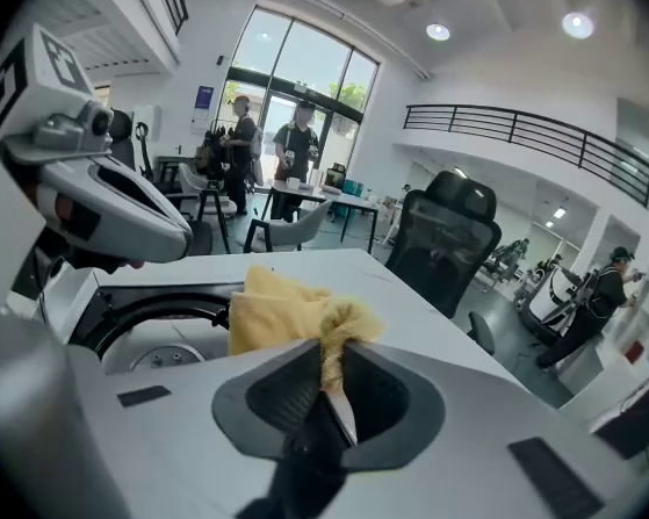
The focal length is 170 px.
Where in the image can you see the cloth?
(286, 314)

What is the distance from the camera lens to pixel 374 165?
14.737ft

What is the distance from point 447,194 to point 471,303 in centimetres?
213.2

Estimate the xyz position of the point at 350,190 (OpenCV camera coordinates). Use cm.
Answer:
(55.5, -151.8, 369.5)

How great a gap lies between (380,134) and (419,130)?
1.070m

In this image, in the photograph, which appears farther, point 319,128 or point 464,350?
point 319,128

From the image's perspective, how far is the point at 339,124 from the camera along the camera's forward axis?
3.849 meters

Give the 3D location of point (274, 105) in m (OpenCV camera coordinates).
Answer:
(-1.182, -3.480, 3.138)

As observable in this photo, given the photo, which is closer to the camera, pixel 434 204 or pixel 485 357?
pixel 485 357

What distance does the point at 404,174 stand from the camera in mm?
4995

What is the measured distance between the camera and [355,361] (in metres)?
0.088

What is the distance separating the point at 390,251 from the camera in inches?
111.62

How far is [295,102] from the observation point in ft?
10.652

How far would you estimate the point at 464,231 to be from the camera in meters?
0.684

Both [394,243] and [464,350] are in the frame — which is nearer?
[464,350]

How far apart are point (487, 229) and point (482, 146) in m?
3.692

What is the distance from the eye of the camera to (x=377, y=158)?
14.475 feet

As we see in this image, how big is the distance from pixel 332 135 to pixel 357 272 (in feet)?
15.637
